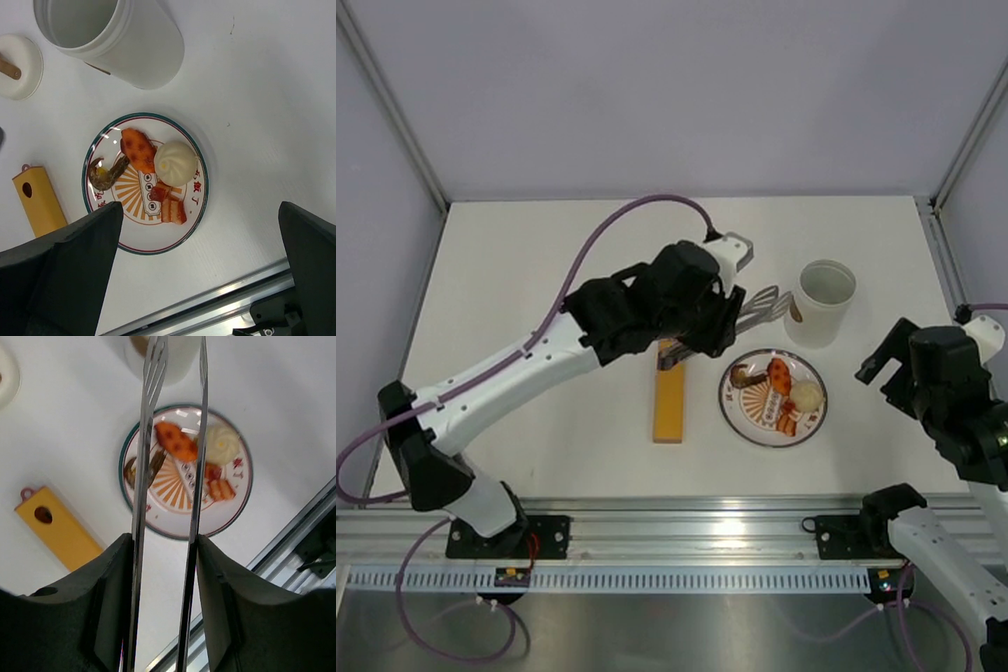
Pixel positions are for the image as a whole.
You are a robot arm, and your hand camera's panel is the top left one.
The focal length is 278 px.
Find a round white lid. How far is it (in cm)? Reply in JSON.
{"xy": [12, 67], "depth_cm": 44.1}
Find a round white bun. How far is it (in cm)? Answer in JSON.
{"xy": [175, 163], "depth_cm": 34.7}
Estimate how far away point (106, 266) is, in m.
0.126
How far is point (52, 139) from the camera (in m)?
0.460
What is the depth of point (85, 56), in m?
0.267
